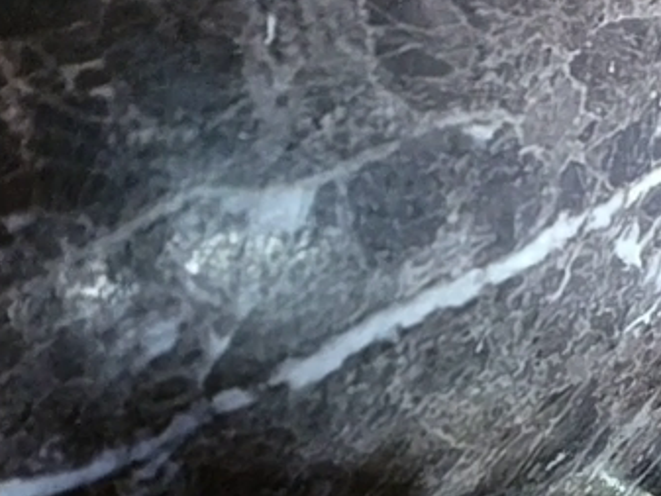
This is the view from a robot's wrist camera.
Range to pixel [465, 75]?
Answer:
8cm.
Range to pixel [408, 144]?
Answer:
8cm.
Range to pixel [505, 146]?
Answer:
9cm.
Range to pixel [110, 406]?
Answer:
7cm.
